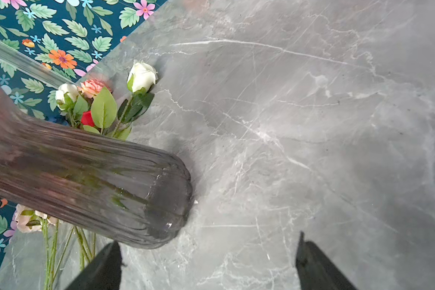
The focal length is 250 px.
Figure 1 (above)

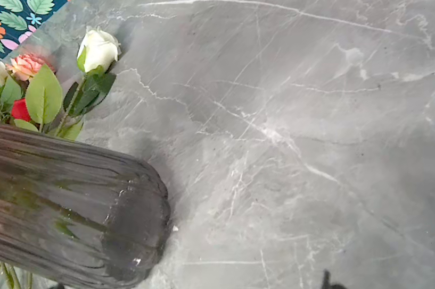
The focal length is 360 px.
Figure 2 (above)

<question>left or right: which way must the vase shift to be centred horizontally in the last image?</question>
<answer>Right.</answer>
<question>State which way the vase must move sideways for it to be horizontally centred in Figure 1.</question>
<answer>Right.</answer>
